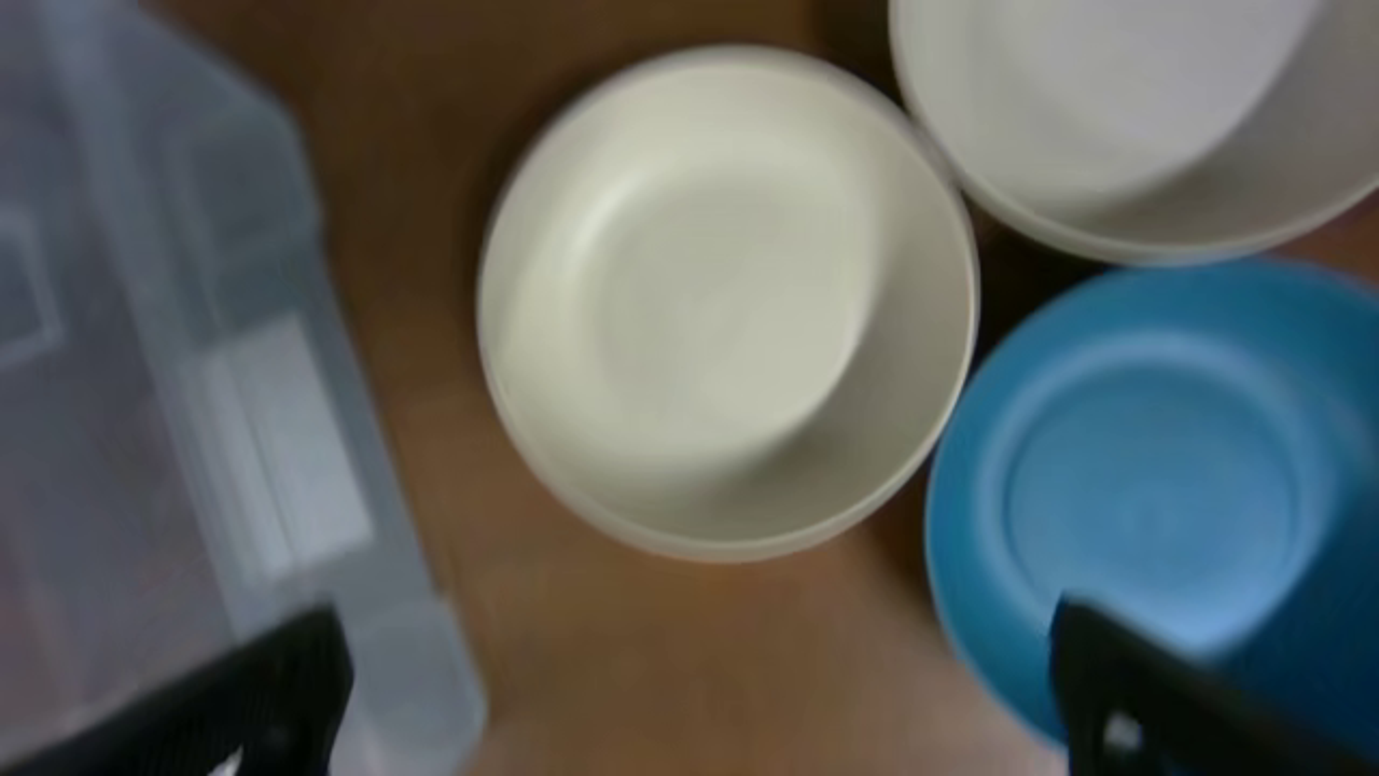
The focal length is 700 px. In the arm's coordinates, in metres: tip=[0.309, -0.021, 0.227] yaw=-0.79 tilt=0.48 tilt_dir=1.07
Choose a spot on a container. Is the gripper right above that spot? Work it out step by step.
Container: at (203, 509)
Going straight down, the gripper lands at: (761, 476)
Error right in the picture ~ -0.298 m
Error up in the picture ~ -0.024 m
Picture right, in the arm's axes = (cos(yaw), sin(yaw)) = (cos(-0.79), sin(-0.79)) = (0.704, -0.710)
Picture up, in the arm's axes = (-sin(yaw), cos(yaw)) = (0.710, 0.704)
Move = error right * picture right + error up * picture up = -0.298 * (0.704, -0.710) + (-0.024) * (0.710, 0.704) = (-0.227, 0.195) m
New position = tip + move = (0.309, -0.021) + (-0.227, 0.195) = (0.082, 0.174) m
Distance to move = sqrt((-0.227)**2 + 0.195**2) = 0.299 m
Lined up (within 0.02 m)? 0.299 >= 0.02, so no
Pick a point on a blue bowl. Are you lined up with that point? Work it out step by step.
Blue bowl: at (1155, 481)
Going straight down, the gripper lands at: (761, 476)
Error right in the picture ~ 0.170 m
Error up in the picture ~ 0.000 m
Picture right, in the arm's axes = (cos(yaw), sin(yaw)) = (cos(-0.79), sin(-0.79)) = (0.704, -0.710)
Picture up, in the arm's axes = (-sin(yaw), cos(yaw)) = (0.710, 0.704)
Move = error right * picture right + error up * picture up = 0.170 * (0.704, -0.710) + 0.000 * (0.710, 0.704) = (0.120, -0.121) m
New position = tip + move = (0.309, -0.021) + (0.120, -0.121) = (0.429, -0.142) m
Distance to move = sqrt(0.120**2 + (-0.121)**2) = 0.170 m
Lined up (within 0.02 m)? 0.170 >= 0.02, so no
